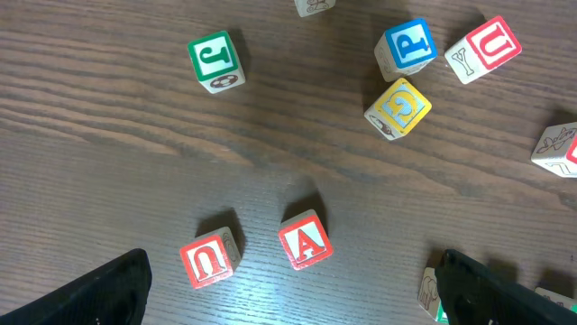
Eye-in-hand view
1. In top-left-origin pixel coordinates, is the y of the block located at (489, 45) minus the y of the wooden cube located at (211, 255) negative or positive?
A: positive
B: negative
B
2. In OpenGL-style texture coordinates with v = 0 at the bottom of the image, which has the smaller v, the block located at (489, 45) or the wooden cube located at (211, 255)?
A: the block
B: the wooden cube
B
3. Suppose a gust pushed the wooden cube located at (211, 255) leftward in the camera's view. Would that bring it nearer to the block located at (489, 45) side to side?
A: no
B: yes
A
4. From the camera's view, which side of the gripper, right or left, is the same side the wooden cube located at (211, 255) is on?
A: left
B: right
A
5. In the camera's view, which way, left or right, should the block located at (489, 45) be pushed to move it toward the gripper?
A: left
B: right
A
